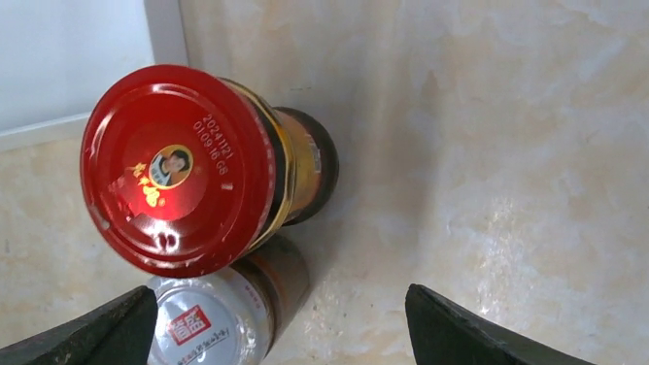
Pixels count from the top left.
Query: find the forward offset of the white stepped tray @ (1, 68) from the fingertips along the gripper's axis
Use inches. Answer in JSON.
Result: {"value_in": 8.0}
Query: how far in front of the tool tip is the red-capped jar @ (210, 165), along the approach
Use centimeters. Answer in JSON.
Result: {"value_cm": 1.4}
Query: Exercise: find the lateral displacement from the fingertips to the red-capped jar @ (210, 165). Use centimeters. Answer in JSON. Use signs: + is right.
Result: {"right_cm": -2.0}
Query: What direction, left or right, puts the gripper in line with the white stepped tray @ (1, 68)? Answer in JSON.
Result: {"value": "left"}
